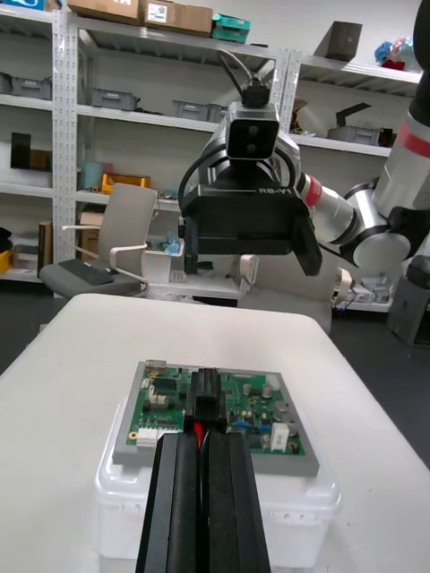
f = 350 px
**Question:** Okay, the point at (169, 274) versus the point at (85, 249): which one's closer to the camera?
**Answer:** The point at (85, 249)

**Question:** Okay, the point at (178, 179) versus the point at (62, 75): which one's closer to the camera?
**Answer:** The point at (62, 75)

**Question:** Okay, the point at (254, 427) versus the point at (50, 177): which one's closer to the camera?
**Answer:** The point at (254, 427)

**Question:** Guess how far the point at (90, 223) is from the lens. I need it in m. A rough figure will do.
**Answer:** Approximately 2.5 metres

